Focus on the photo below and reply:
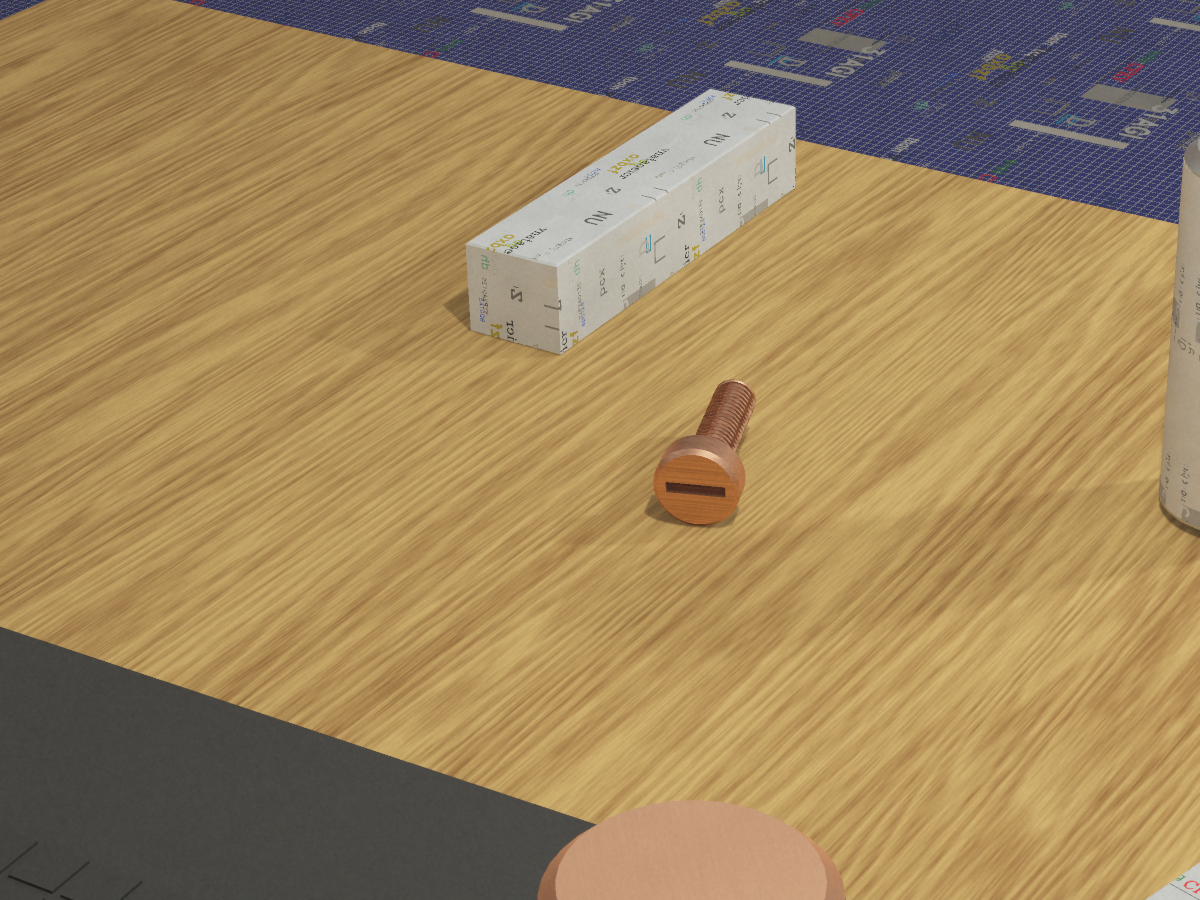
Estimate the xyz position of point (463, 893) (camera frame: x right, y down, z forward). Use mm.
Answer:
(-38, 122, 777)

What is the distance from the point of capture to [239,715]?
0.857 m

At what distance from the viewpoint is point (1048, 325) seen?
1096mm

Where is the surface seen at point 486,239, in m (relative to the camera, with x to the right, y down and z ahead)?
(-0.044, -0.081, 1.090)

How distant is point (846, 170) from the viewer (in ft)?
4.049

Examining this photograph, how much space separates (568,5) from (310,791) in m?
2.660

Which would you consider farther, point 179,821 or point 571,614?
point 571,614

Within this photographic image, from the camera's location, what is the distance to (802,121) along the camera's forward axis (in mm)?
3061

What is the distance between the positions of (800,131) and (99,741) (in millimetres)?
2261

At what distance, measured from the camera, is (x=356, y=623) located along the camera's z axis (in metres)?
0.923

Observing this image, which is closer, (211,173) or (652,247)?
(652,247)

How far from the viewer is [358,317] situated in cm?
112.2

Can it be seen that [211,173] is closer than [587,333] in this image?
No

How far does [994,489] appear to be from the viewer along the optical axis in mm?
986

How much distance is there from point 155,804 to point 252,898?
0.056 m

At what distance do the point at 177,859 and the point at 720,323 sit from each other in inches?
15.37

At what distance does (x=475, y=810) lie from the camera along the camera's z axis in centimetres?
81.1
